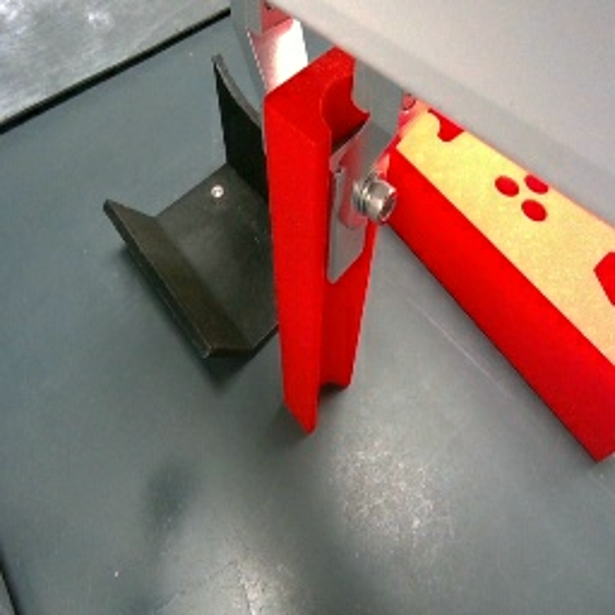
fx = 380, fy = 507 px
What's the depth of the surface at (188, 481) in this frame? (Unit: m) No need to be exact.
0.21
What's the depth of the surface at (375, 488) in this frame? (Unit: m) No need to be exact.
0.20
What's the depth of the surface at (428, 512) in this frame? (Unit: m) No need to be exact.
0.20
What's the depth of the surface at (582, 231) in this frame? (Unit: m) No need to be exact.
0.22
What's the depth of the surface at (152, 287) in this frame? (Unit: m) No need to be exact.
0.26
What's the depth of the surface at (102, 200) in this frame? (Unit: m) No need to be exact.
0.30
